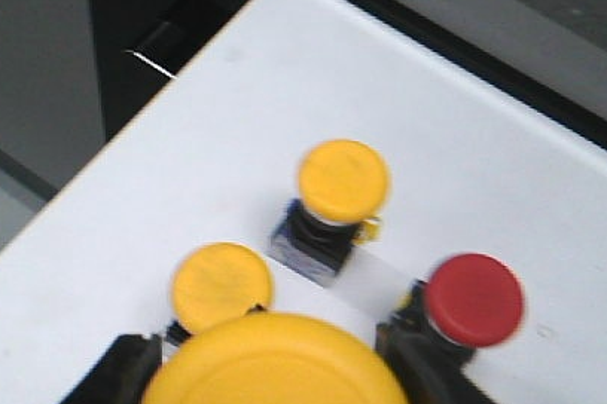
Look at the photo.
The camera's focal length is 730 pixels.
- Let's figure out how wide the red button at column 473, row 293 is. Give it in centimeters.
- It's about 3.6 centimeters across.
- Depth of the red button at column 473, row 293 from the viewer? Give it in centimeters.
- Maybe 27.1 centimeters.
